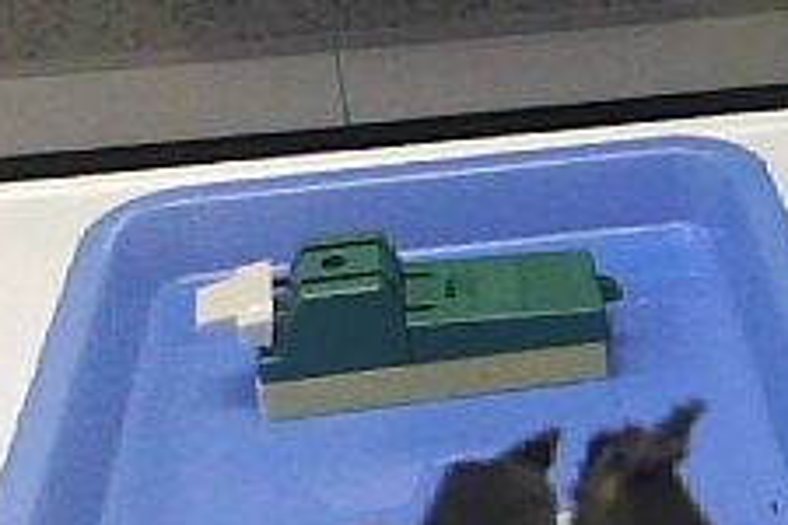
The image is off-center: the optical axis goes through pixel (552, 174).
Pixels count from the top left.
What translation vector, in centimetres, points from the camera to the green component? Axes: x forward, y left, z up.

[57.4, 1.6, -4.9]

